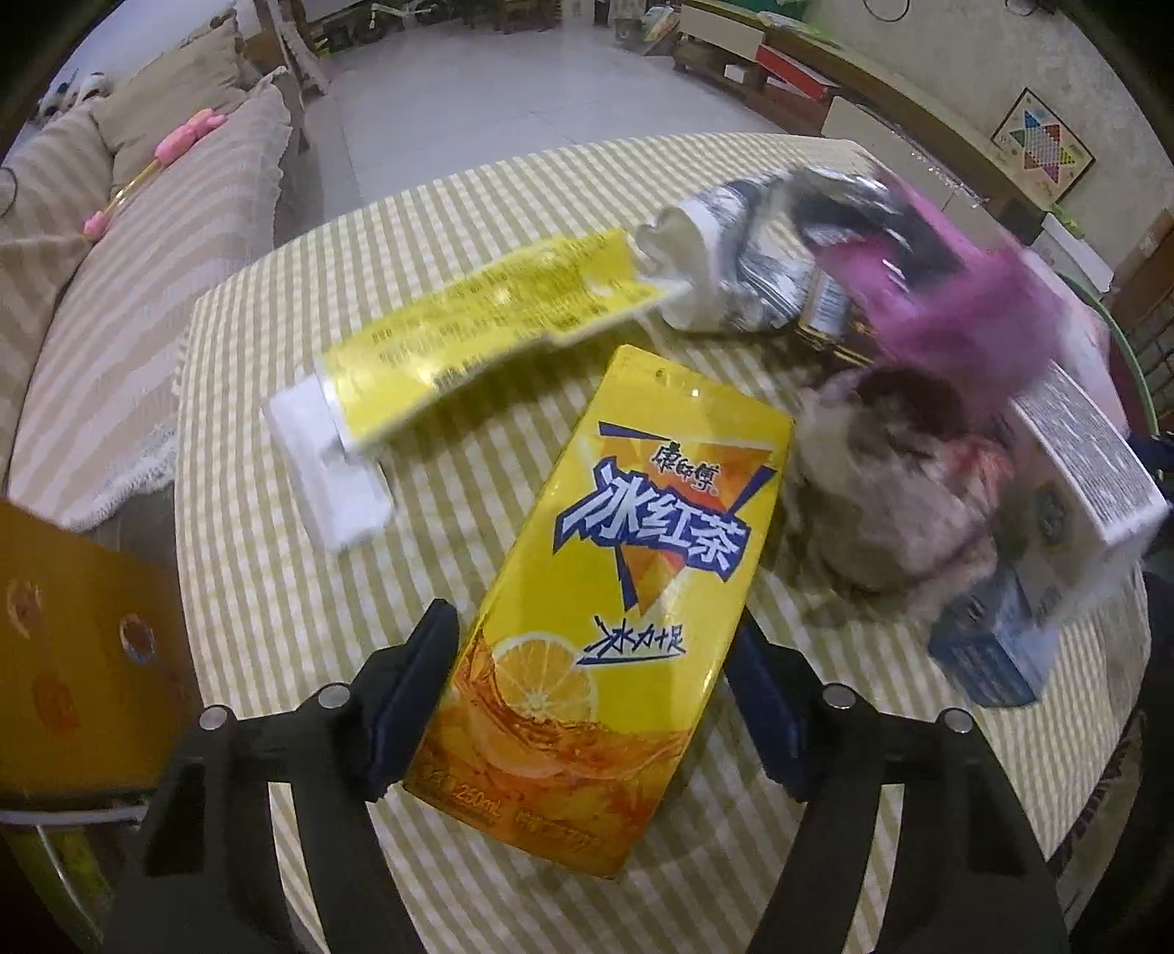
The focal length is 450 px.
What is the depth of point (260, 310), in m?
0.176
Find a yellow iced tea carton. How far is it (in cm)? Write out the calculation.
Position in the image: (610, 588)
Edge pixels: (504, 564), (724, 663)
Span in pixels = sqrt((724 - 504)**2 + (663 - 564)**2) = 241 px
True span ~ 5.6 cm
Distance from the camera = focal length * true span / span in pixels = 450 * 5.6 / 241 = 10.5 cm
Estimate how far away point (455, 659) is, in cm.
9.8
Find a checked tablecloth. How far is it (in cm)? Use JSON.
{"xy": [279, 588], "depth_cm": 13.1}
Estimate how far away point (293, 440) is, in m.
0.150
